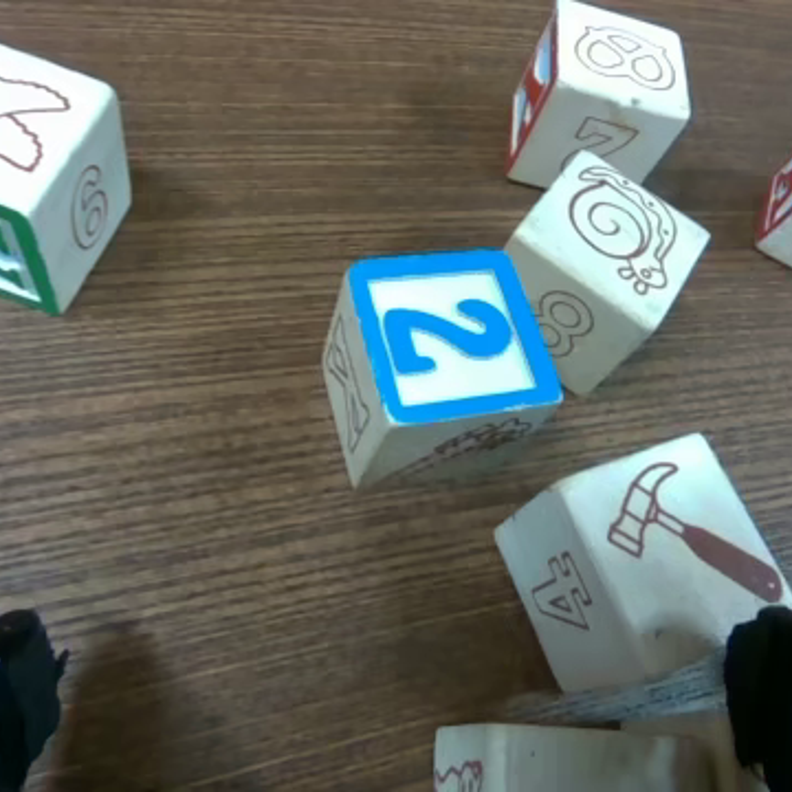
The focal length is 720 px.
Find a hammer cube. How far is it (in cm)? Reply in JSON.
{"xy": [641, 562], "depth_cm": 10.4}
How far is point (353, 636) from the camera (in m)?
0.12
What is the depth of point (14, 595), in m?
0.11
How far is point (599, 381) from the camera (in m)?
0.14
